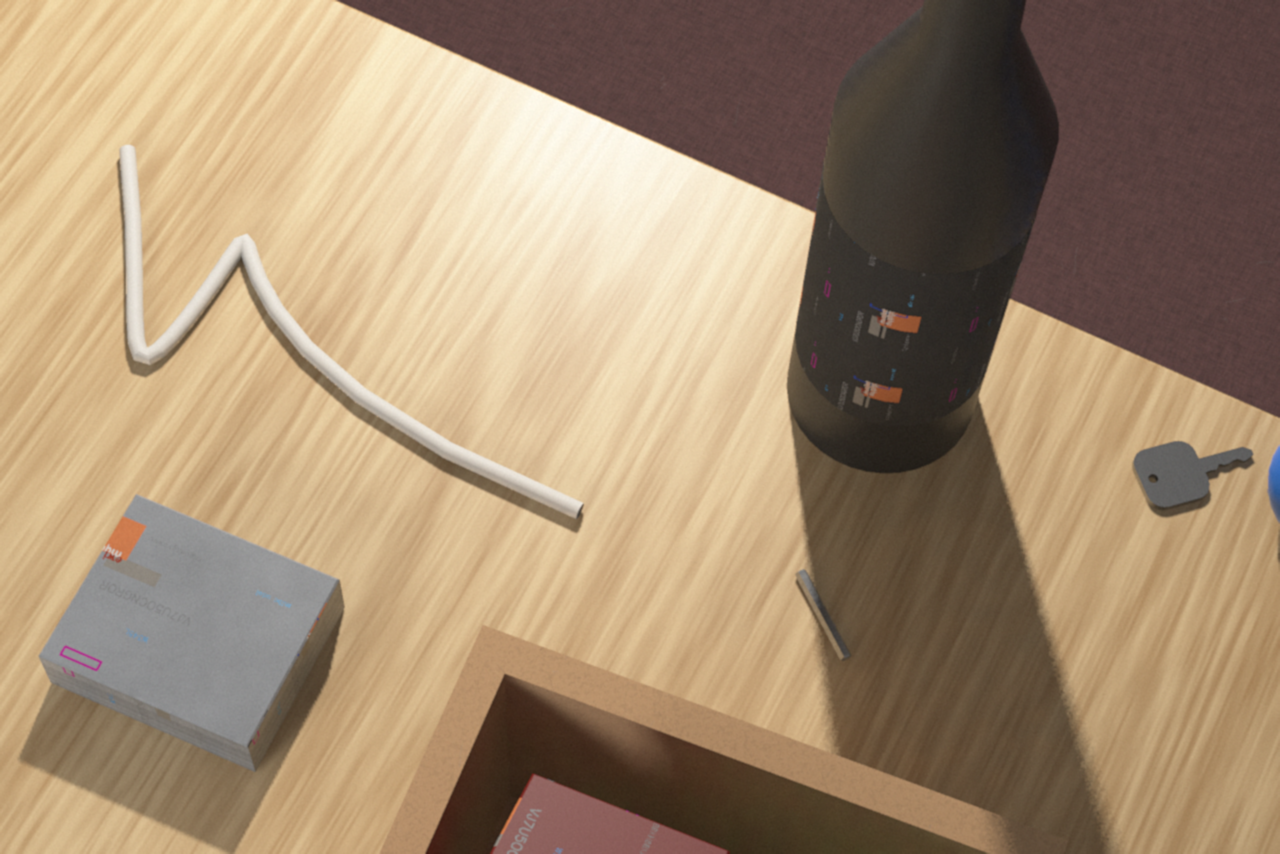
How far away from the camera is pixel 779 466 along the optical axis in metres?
0.974

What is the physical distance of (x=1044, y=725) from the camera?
0.926m

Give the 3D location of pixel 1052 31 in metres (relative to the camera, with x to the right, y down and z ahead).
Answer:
(0.370, -0.355, 2.214)

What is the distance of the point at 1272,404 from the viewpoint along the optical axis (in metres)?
2.041

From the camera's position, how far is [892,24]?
7.258 ft

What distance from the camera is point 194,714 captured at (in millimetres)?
889

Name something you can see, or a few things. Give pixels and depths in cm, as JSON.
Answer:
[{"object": "box", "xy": [194, 632], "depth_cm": 90.4}]

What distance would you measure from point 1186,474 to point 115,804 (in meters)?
0.430

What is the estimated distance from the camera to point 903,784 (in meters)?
0.786

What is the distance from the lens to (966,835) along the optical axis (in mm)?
779

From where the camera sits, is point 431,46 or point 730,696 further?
point 431,46

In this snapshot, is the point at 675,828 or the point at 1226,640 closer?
the point at 675,828

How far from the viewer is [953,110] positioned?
785 millimetres

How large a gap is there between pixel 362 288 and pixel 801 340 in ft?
0.617

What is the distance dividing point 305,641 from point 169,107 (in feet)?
0.877

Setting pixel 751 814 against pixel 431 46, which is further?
pixel 431 46

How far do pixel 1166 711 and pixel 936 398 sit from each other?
14.7cm

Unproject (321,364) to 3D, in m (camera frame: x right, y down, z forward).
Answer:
(-0.127, -0.025, 0.982)
